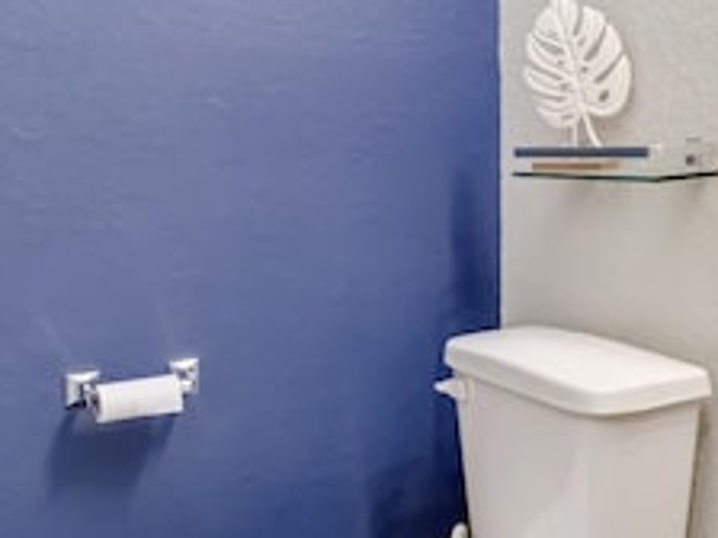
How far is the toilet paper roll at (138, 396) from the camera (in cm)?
128.5
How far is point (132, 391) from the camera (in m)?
1.304
